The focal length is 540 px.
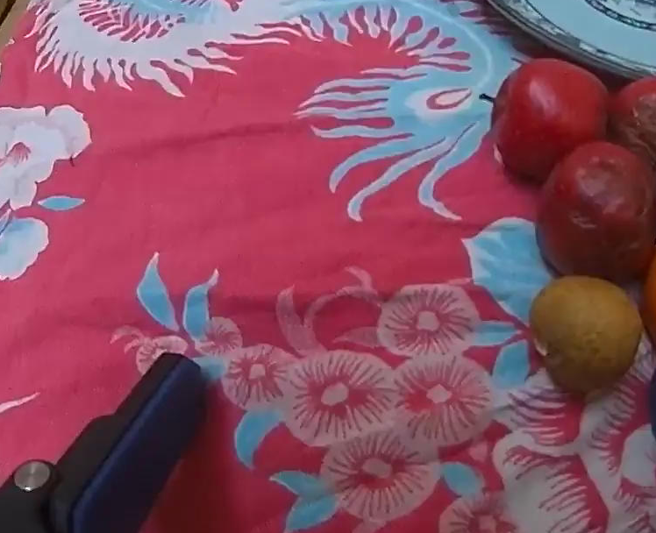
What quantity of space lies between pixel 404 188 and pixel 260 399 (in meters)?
0.065

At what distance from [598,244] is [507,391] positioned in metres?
0.037

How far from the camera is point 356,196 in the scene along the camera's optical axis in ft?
0.459

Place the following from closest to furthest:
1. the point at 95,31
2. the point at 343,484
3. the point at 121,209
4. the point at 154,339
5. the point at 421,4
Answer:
the point at 343,484 < the point at 154,339 < the point at 121,209 < the point at 421,4 < the point at 95,31

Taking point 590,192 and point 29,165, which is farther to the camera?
point 29,165

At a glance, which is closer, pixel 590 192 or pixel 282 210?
pixel 590 192

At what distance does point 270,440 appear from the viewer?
0.369 feet

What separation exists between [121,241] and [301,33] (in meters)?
0.095

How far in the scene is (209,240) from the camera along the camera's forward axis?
0.140 meters

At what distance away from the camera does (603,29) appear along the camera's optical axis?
0.156m

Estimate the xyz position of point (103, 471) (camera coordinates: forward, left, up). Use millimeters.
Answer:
(78, 37, -33)

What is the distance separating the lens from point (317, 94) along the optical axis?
0.529 ft

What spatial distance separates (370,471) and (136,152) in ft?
0.385

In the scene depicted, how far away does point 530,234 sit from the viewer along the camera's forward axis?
12.6 centimetres

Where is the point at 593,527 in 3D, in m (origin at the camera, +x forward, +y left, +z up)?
(0.091, -0.051, -0.055)

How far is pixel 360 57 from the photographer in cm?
16.7

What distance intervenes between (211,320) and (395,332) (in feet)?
0.144

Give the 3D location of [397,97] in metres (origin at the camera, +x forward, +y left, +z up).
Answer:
(0.156, -0.020, 0.051)

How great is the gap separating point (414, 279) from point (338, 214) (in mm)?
27

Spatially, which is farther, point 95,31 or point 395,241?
point 95,31

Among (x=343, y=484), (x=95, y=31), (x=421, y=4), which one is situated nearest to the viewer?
(x=343, y=484)

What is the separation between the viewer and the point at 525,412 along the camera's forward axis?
10.6 centimetres

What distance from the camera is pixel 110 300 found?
0.447ft
